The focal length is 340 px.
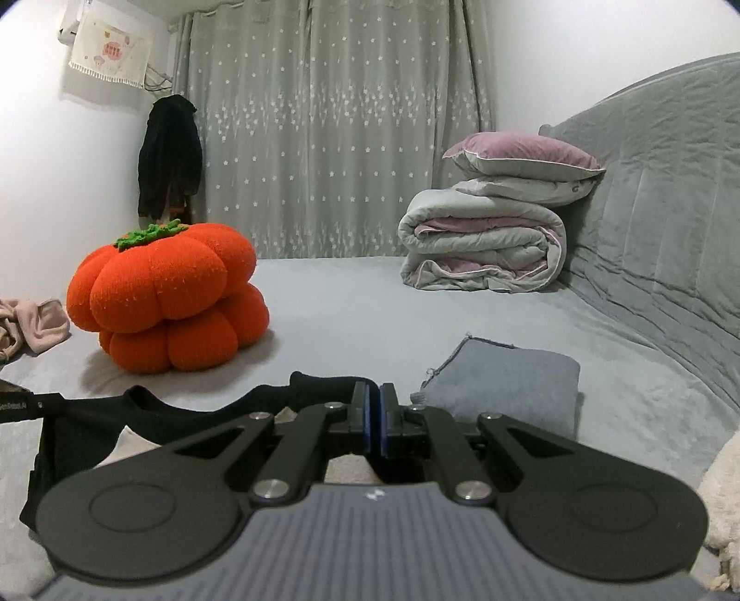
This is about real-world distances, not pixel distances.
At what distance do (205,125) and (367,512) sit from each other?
2902mm

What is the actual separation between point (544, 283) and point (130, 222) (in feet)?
8.673

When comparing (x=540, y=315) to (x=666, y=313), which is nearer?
(x=666, y=313)

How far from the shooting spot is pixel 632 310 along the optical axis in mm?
603

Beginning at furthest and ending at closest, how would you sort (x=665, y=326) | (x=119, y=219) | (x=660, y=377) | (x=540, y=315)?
1. (x=119, y=219)
2. (x=540, y=315)
3. (x=665, y=326)
4. (x=660, y=377)

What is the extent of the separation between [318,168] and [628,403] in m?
2.301

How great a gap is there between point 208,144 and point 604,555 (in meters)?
2.872

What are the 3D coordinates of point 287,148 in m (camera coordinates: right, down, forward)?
(-0.617, -1.148, 2.236)

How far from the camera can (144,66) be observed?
1638 millimetres

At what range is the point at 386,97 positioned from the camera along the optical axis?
2.085 m

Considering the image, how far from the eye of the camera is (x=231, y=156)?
225.7 centimetres

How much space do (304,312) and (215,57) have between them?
260.8 centimetres

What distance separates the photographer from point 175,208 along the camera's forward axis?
2.203 meters

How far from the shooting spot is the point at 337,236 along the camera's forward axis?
2381 mm

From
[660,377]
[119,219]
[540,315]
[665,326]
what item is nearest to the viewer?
[660,377]

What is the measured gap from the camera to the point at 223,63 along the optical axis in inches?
79.81

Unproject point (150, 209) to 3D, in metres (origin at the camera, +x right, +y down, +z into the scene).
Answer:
(-1.671, -0.737, 2.103)

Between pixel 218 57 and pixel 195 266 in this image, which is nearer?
pixel 195 266

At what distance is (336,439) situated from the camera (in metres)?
0.089

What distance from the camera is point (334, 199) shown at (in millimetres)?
2315

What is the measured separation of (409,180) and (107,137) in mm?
2219

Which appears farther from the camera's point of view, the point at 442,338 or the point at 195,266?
the point at 442,338

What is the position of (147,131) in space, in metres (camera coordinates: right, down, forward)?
(-1.754, -1.363, 1.979)
